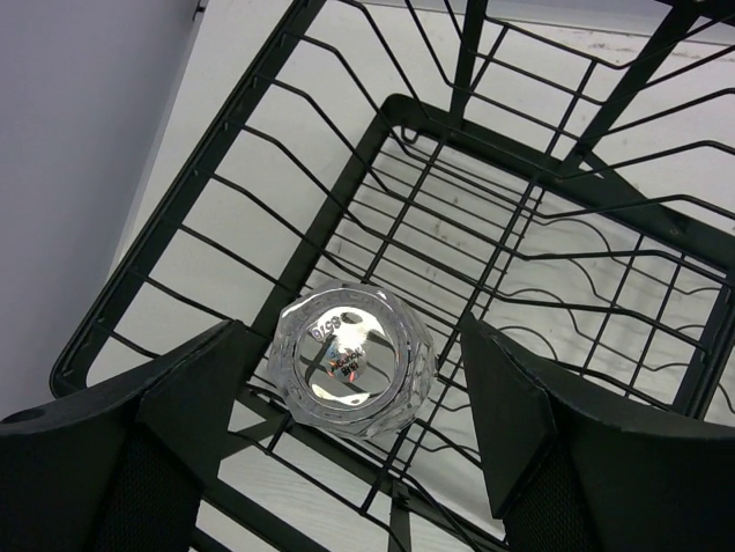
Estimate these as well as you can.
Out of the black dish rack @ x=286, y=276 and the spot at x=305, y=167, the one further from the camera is the spot at x=305, y=167.
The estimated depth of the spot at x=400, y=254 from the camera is 39.5 cm.
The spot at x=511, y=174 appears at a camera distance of 39.8 cm.
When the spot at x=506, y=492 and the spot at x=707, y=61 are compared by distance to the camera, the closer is the spot at x=506, y=492.
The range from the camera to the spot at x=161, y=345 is 42.0 cm.
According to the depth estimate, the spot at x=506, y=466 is 9.9 cm from the camera.
